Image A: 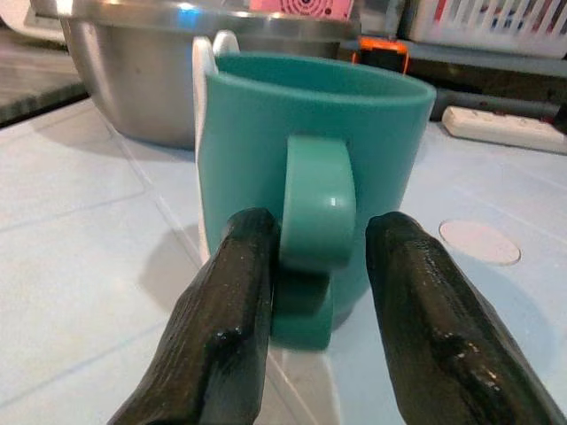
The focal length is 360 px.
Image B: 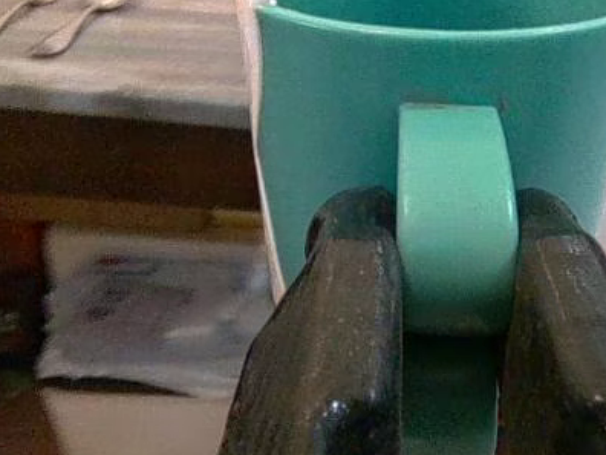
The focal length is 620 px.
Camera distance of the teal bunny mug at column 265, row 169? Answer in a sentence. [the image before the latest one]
The camera is 9.9 cm from the teal bunny mug at column 265, row 169.
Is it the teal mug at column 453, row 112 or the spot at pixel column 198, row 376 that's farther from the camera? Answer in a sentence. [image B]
The spot at pixel column 198, row 376 is more distant.
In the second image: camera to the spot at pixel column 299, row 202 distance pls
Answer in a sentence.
It's about 11.8 cm away.
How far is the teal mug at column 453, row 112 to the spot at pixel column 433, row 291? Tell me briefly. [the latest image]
Somewhere around 2.8 cm.
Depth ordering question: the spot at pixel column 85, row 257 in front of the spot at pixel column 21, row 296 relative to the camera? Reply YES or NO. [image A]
NO
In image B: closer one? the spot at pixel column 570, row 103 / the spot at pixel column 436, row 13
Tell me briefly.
Should be the spot at pixel column 570, row 103.
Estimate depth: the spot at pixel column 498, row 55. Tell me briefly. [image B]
Approximately 8.5 cm.
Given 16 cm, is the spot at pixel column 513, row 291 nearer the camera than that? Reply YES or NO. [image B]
YES
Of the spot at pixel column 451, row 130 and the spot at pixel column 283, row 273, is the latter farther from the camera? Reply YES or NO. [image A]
NO
